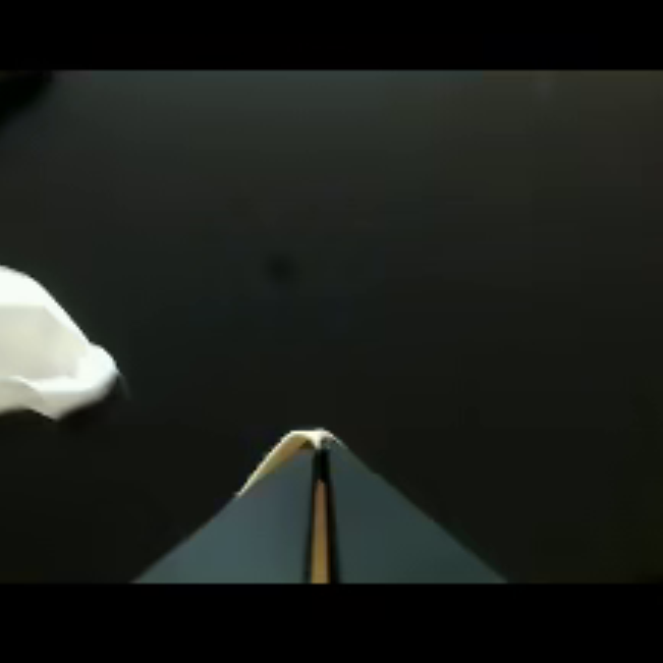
Q: From where this photo was taken, how far away is pixel (365, 194)?
A: Estimated at 65.2 cm.
Q: How far off is pixel (282, 175) from whoever took this picture?
A: Roughly 66.5 cm.
Q: Report the point-to-point distance between pixel (77, 90) and pixel (282, 175).
A: Around 22.8 cm, point to point.
Q: Guess how far pixel (77, 90) is from the lens.
A: 71.0 cm or so.
Q: Quick one: pixel (212, 264) or pixel (19, 539), which is farther out from the camera?
A: Pixel (212, 264) is deeper.
Q: depth from camera for pixel (591, 365)
A: Close to 57.5 cm.
Q: Are the camera and pixel (38, 554) separated by more than 30 cm?
A: yep
